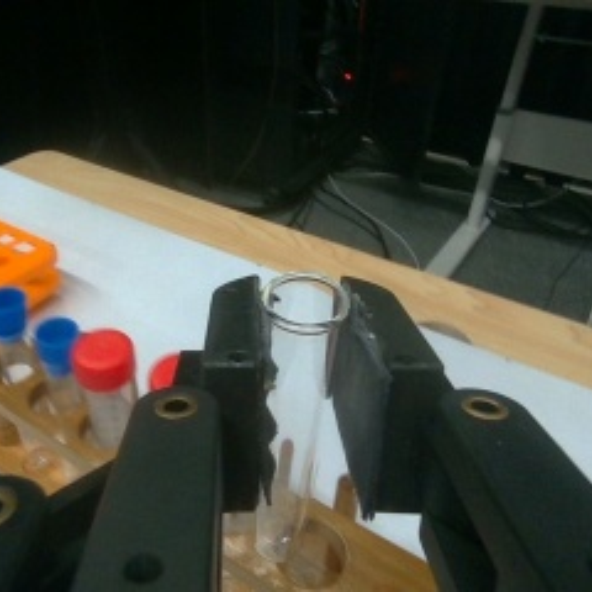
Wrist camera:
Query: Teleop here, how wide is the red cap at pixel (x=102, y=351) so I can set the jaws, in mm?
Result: Around 20 mm.
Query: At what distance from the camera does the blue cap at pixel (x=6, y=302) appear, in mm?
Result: Around 214 mm.
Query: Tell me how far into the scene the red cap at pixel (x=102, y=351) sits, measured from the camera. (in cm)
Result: Around 17.7 cm.
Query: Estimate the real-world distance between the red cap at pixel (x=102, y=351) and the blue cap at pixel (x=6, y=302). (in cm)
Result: Around 6.3 cm.
